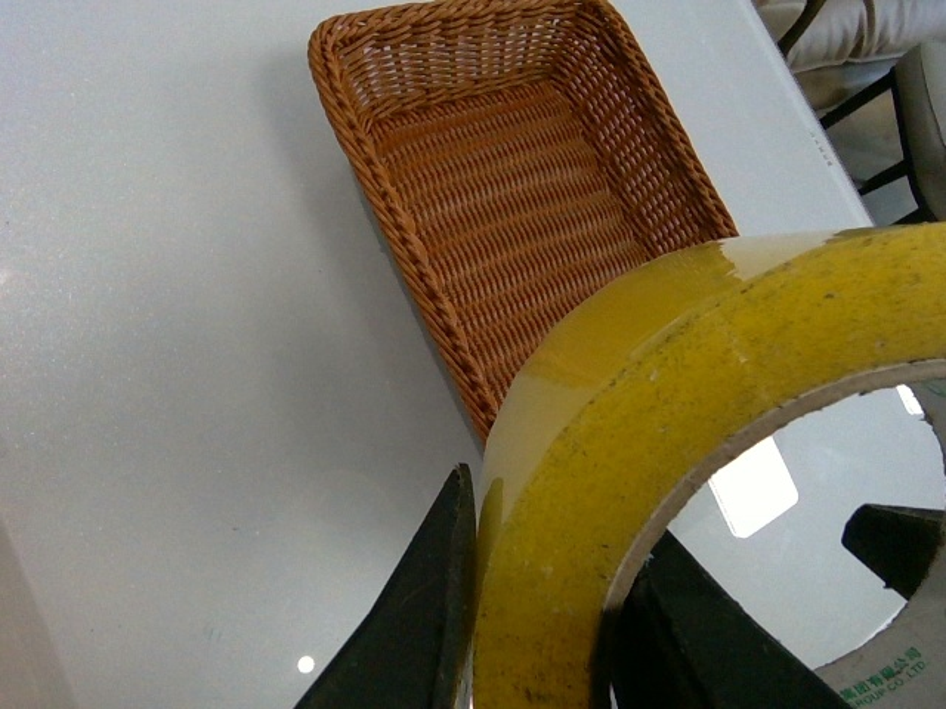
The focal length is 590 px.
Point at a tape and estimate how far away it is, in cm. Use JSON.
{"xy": [725, 340], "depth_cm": 6.4}
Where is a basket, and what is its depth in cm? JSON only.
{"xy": [513, 141], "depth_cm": 43.5}
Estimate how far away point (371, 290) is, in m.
0.377
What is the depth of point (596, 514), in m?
0.068
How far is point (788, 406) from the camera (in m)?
0.065
